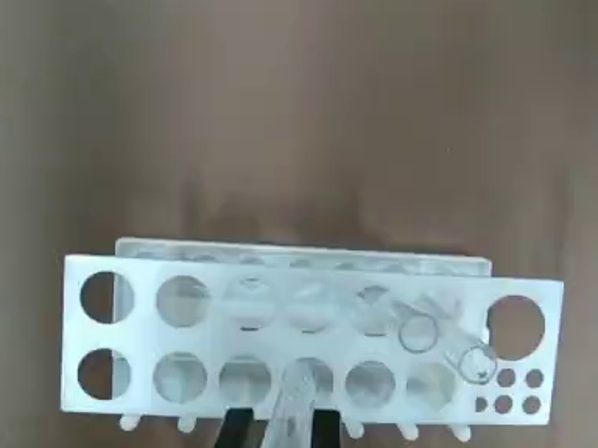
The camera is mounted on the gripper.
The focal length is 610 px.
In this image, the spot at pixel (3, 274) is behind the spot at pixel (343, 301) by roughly 8 centimetres.
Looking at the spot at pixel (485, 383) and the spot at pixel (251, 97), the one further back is the spot at pixel (251, 97).
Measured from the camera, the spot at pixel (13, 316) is 35 centimetres away.
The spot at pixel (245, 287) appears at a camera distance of 26 centimetres.
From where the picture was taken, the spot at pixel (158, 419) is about 36 centimetres away.
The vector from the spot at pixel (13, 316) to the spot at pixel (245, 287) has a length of 17 centimetres.
